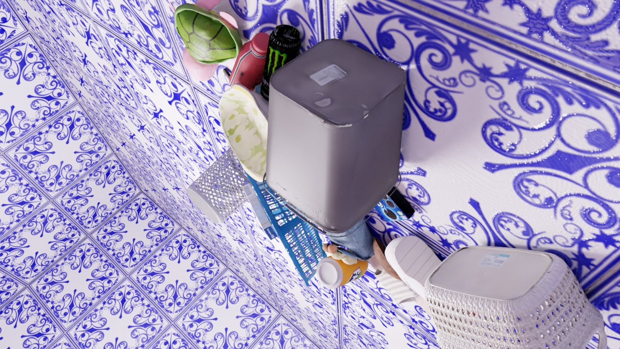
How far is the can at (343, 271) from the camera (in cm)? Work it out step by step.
Opposite edges: (321, 282), (367, 261)
Actual size across the view ≈ 13.0 cm
Size in pixels = sqrt((367 - 321)^2 + (282 - 261)^2) = 51 px
Focal length ≈ 440 px
Depth = focal length * actual size / size in pixels = 440 * 13.0 / 51 = 112.2 cm
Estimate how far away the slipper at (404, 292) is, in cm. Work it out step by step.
Opposite edges: (368, 267), (435, 325)
Actual size across the view ≈ 21.5 cm
Size in pixels = sqrt((435 - 368)^2 + (325 - 267)^2) = 89 px
Depth = focal length * actual size / size in pixels = 440 * 21.5 / 89 = 106.3 cm
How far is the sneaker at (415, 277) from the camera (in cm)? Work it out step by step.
Opposite edges: (412, 235), (398, 302)
Actual size across the view ≈ 14.5 cm
Size in pixels = sqrt((412 - 398)^2 + (302 - 235)^2) = 68 px
Depth = focal length * actual size / size in pixels = 440 * 14.5 / 68 = 93.8 cm
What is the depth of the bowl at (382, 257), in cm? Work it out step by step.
Opposite edges: (375, 238), (395, 278)
Actual size across the view ≈ 10.2 cm
Size in pixels = sqrt((395 - 375)^2 + (278 - 238)^2) = 45 px
Depth = focal length * actual size / size in pixels = 440 * 10.2 / 45 = 99.7 cm
